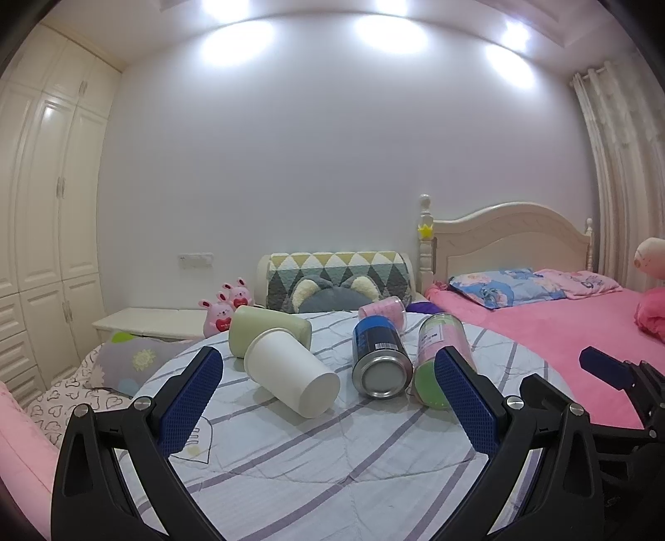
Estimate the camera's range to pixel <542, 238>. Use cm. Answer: From where the picture was taken, pixel <542, 238> is about 131.0 centimetres away.
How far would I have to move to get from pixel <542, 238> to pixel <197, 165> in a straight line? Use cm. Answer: The vector from pixel <542, 238> to pixel <197, 165> has a length of 228.3 centimetres.
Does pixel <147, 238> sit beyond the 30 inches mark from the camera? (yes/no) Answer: Yes.
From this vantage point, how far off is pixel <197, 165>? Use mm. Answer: Measured from the camera, pixel <197, 165> is 1241 millimetres away.
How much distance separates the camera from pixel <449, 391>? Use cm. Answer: In this image, the depth of pixel <449, 391> is roughly 9.1 centimetres.
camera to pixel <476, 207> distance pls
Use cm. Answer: From the lens, pixel <476, 207> is about 129.0 centimetres away.
